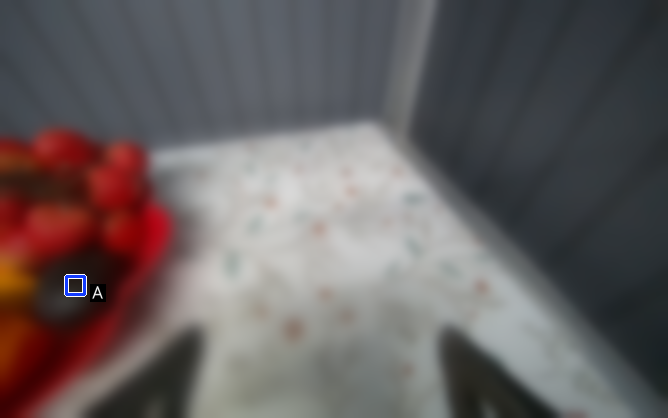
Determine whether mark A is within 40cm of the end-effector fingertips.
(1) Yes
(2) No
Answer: (1) Yes
